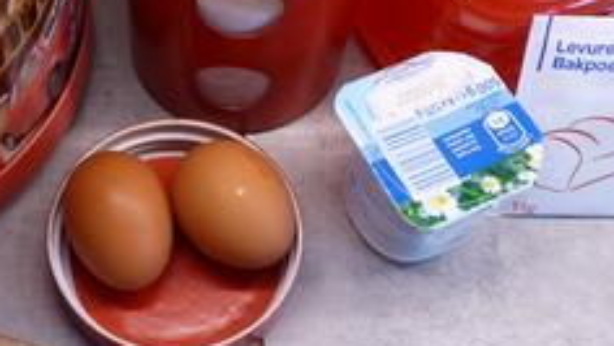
Seen from the camera, the brown egg located at (118, 219) lies at a depth of 20 inches.
Along the camera's viewing axis, point (274, 209) is 20 inches out.
The photo places point (511, 128) at a depth of 19 inches.
Point (126, 271) sits 20 inches from the camera.
Point (552, 269) sits 22 inches from the camera.
Straight-line distance, point (552, 269) to point (126, 271): 7 inches.
